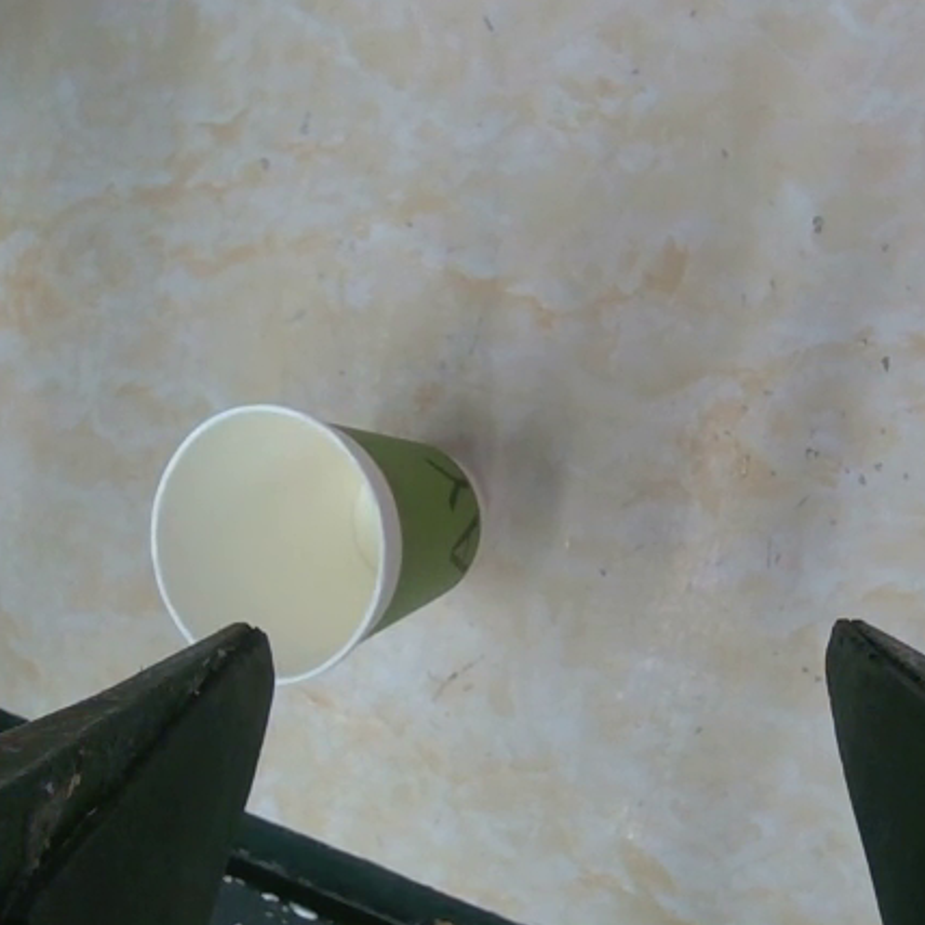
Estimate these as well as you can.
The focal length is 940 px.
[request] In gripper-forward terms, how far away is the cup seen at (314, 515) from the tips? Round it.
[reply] 16 centimeters
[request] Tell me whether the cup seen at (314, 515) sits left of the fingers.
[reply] yes
